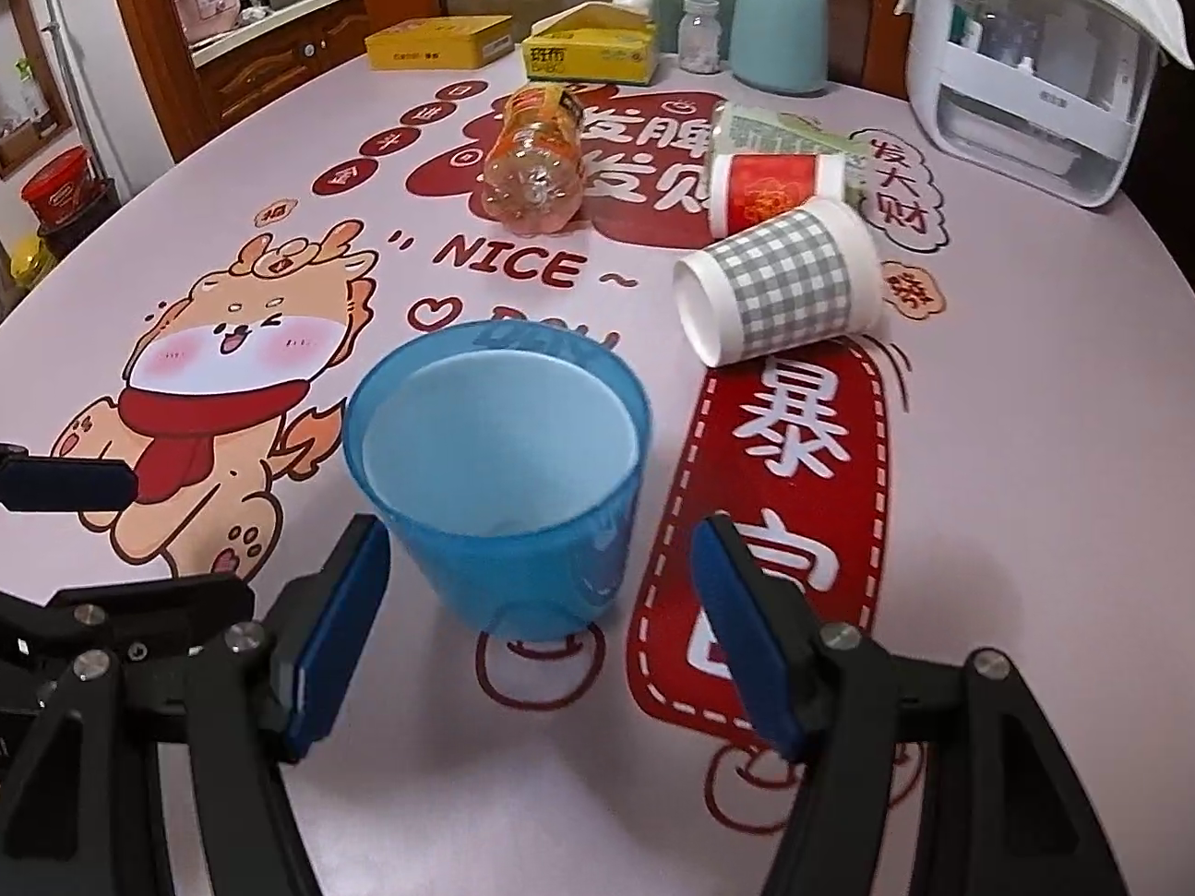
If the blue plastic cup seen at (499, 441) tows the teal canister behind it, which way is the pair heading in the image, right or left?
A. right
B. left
B
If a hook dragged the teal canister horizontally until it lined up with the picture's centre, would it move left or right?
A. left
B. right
A
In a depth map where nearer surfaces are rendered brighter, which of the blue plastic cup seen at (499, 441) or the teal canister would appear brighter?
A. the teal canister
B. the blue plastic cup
B
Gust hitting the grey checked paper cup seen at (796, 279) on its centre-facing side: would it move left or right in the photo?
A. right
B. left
A
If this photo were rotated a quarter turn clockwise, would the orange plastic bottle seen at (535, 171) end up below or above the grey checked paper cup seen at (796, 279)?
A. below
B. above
B
